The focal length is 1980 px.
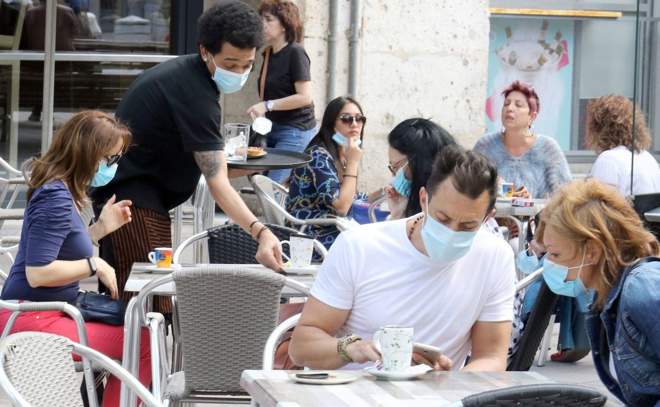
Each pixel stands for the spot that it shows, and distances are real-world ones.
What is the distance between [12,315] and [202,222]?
4.93 meters

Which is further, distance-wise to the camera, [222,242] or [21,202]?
[21,202]

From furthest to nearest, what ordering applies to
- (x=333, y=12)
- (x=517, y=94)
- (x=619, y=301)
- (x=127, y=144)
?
(x=333, y=12), (x=517, y=94), (x=127, y=144), (x=619, y=301)

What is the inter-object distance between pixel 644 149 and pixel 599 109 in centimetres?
93

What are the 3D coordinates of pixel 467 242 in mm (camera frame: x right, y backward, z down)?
(392, -5625, 110)

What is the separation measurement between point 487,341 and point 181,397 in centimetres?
124

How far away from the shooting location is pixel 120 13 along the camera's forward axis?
16.3 metres

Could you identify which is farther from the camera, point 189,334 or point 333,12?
point 333,12

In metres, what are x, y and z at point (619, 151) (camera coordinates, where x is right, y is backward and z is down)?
(1.72, -11.75, -0.31)

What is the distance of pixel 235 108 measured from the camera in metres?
16.1

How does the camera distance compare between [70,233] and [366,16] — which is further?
[366,16]

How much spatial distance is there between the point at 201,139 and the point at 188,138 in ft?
0.18

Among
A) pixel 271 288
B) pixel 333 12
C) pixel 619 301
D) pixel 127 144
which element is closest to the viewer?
pixel 619 301

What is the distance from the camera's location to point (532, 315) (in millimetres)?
7207

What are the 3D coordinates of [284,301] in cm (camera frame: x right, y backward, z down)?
(-23, -1019, 50)

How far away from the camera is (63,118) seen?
16406 millimetres

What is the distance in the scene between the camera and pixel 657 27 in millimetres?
11219

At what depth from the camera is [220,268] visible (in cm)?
633

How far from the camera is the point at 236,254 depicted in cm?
881

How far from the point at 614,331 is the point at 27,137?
11.3 m

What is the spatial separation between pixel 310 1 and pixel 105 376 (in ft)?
27.0

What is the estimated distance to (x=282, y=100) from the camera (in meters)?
14.0

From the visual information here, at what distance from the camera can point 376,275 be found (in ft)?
18.5
